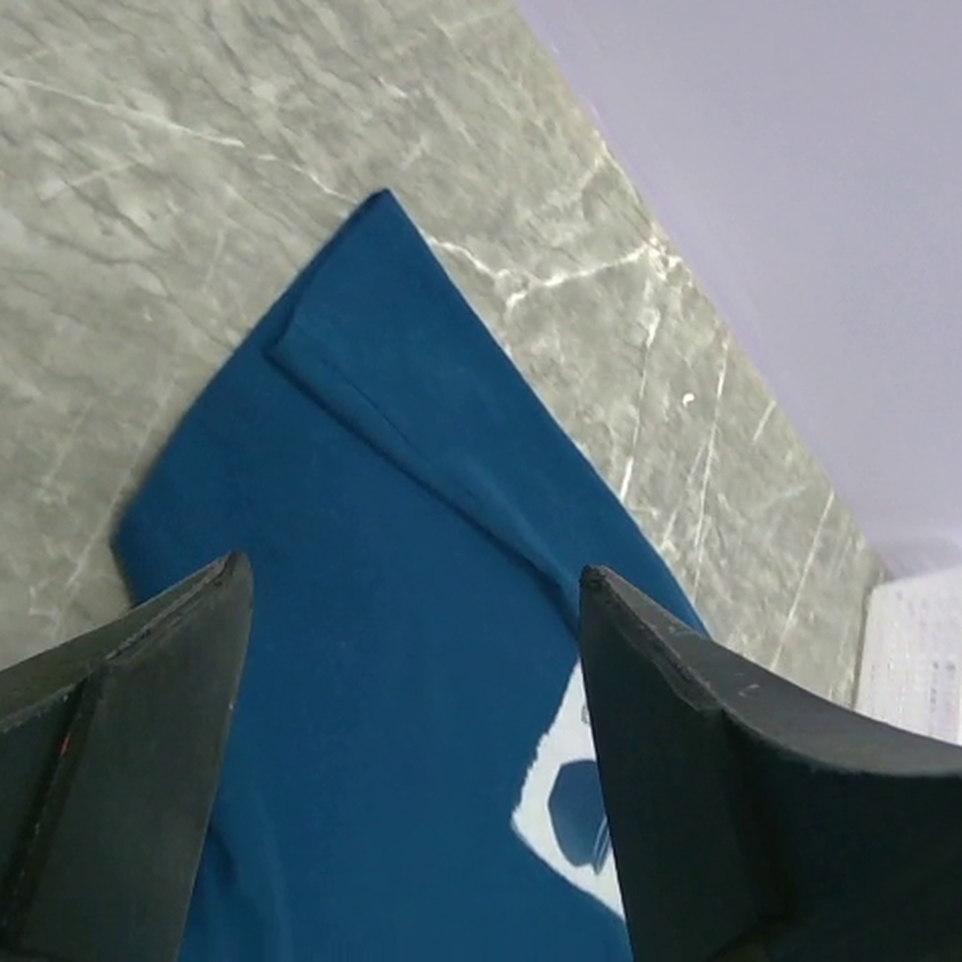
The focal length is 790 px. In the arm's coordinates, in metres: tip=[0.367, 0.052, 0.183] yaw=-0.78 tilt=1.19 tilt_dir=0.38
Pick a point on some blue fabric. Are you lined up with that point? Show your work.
Blue fabric: at (413, 510)
Where the gripper would land if lowered straight down: (83, 583)
Offset right in the picture ≈ 0.149 m
Offset up in the picture ≈ 0.038 m
Picture right, in the arm's axes = (cos(yaw), sin(yaw)) = (cos(-0.78), sin(-0.78)) = (0.711, -0.703)
Picture up, in the arm's axes = (-sin(yaw), cos(yaw)) = (0.703, 0.711)
Move = offset right × picture right + offset up × picture up = 0.149 × (0.711, -0.703) + 0.038 × (0.703, 0.711) = (0.133, -0.078) m
Target = tip + move = (0.367, 0.052) + (0.133, -0.078) = (0.500, -0.026) m
Length of the move = √(0.133² + (-0.078)²) = 0.154 m
Lined up (within 0.02 m)? 0.154 ≥ 0.02, so no
